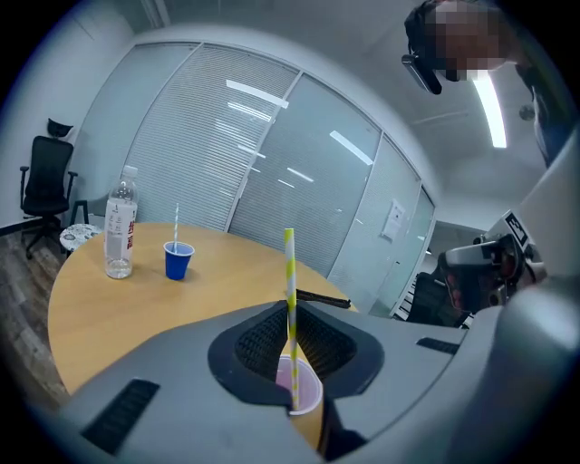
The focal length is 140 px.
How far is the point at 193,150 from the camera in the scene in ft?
2.67

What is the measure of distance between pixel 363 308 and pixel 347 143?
212.2cm

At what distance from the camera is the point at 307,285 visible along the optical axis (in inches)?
22.20

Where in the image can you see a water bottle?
(119, 238)

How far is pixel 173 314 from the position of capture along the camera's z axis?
18.3cm

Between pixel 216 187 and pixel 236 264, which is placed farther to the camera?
pixel 216 187

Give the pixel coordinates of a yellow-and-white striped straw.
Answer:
[291, 271]

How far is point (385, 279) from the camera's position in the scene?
1.71 m

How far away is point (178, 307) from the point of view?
20.5 centimetres

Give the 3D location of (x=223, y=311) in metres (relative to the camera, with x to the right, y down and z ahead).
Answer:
(-0.144, 0.172, 0.257)

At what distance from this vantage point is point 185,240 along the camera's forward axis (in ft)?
1.62

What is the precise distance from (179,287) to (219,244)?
400 mm

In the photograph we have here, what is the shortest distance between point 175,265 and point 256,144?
1014 millimetres

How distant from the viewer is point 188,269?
0.34m

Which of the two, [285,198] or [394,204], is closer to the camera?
[285,198]

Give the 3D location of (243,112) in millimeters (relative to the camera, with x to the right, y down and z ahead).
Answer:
(-365, -946, 846)

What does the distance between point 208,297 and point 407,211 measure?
7.491ft

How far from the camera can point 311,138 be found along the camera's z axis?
3.381 feet

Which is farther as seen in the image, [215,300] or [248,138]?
[248,138]

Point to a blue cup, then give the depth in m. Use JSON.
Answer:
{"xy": [178, 262], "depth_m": 0.261}
